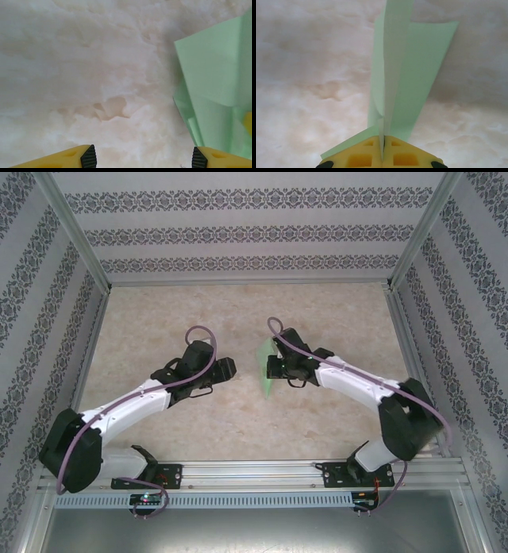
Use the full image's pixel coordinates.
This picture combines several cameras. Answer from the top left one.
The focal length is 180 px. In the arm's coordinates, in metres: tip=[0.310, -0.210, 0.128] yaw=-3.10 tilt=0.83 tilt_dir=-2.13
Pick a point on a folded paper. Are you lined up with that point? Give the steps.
Folded paper: pixel (228, 78)
Where the gripper would land if it went straight down: (86, 139)
Gap right in the picture ≈ 0.136 m
Gap up in the picture ≈ 0.068 m
Picture right, in the arm's axes = (cos(yaw), sin(yaw)) = (cos(-3.10), sin(-3.10)) = (-0.999, -0.042)
Picture up, in the arm's axes = (-sin(yaw), cos(yaw)) = (0.042, -0.999)
Move = gap right × picture right + gap up × picture up = 0.136 × (-0.999, -0.042) + 0.068 × (0.042, -0.999) = (-0.133, -0.074) m
Goal = tip + move = (0.310, -0.210) + (-0.133, -0.074) = (0.177, -0.284) m
Length of the move = √((-0.133)² + (-0.074)²) = 0.152 m
Lined up (within 0.02 m)? 0.152 ≥ 0.02, so no
